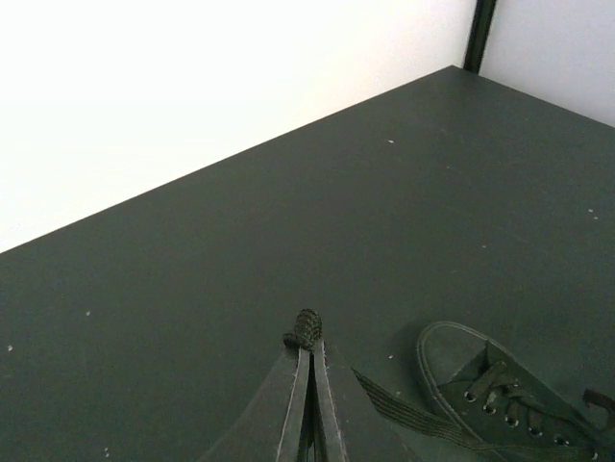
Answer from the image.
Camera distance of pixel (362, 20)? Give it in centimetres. 65
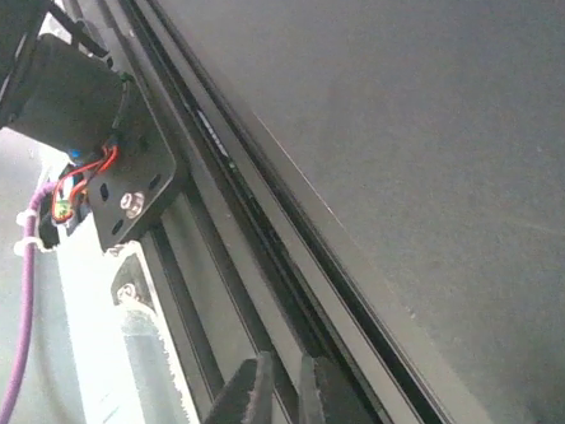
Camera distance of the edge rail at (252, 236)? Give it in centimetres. 23
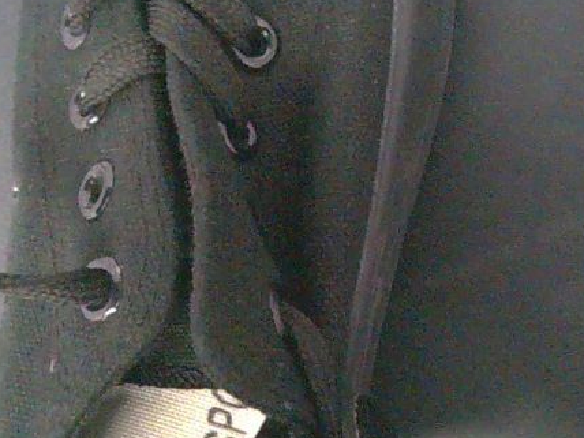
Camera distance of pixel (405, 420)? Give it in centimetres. 12
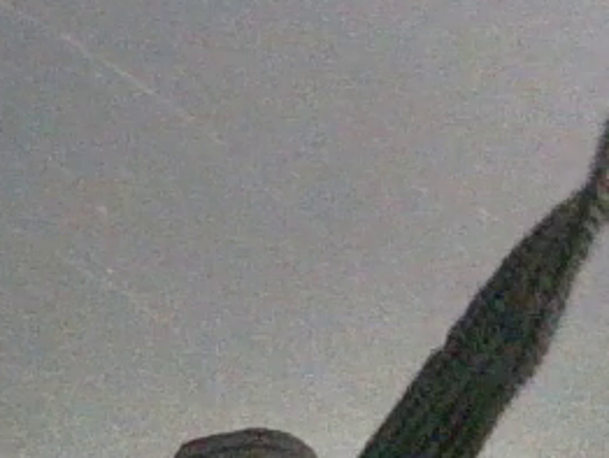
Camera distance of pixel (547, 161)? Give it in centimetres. 36
